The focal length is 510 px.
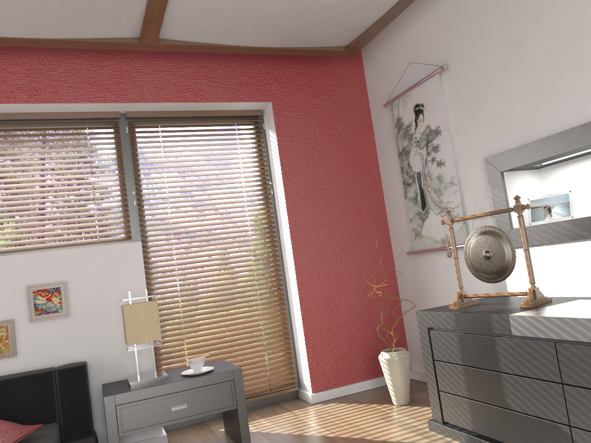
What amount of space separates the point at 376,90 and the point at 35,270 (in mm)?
2599

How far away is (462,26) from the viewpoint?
294 centimetres

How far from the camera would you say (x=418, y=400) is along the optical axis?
318 centimetres

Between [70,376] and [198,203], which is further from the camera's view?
[198,203]

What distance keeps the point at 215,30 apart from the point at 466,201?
179 cm

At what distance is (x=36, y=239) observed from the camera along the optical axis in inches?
125

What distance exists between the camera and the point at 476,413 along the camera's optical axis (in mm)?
2307

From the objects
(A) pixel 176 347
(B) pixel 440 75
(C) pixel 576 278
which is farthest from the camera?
(A) pixel 176 347

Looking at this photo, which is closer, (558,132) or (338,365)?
(558,132)

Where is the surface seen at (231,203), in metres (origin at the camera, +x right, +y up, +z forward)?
(-0.46, 0.13, 3.67)

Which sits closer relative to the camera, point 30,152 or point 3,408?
point 3,408

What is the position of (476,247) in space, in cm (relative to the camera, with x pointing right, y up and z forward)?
(88, -13, 249)

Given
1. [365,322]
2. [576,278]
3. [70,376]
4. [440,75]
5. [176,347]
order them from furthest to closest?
[365,322] → [176,347] → [440,75] → [70,376] → [576,278]

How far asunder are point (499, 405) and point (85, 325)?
2193 millimetres

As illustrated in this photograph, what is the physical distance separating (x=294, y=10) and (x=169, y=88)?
103 cm

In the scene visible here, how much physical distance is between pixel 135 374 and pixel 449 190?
217 cm

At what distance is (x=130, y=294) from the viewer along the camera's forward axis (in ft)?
9.91

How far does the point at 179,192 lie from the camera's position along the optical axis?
3548 millimetres

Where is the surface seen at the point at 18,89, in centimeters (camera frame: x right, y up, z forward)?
(-165, 78, 304)

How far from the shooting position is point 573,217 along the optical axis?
2.54 m

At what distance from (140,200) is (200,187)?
43cm

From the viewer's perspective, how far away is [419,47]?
10.9ft

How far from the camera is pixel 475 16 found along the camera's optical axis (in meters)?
2.84
